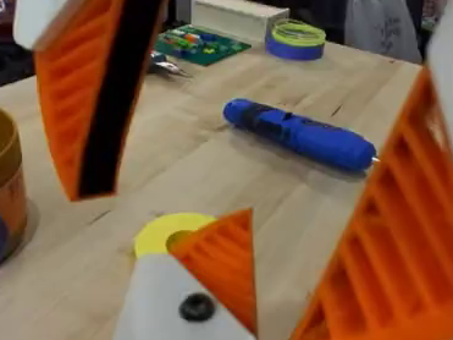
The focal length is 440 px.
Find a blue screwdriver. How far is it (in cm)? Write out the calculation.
Position in the image: (325, 142)
Edges: (294, 150), (304, 118)
Size in pixels = √((304 - 294)² + (150 - 118)²) = 34 px
Actual size ≈ 4.2 cm
Distance = focal length × actual size / size in pixels = 440 × 4.2 / 34 = 54.4 cm
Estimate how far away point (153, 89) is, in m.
0.69
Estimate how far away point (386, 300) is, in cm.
13.0
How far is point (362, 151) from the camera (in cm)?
51.8
